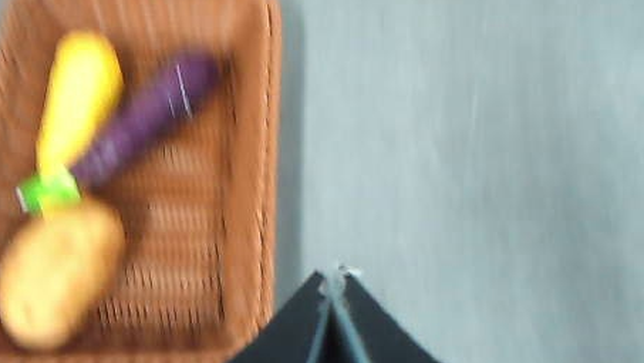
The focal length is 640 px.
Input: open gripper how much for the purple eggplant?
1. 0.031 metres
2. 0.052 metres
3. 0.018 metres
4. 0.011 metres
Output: 1.
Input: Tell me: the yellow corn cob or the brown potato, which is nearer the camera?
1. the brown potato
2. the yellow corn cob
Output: 1.
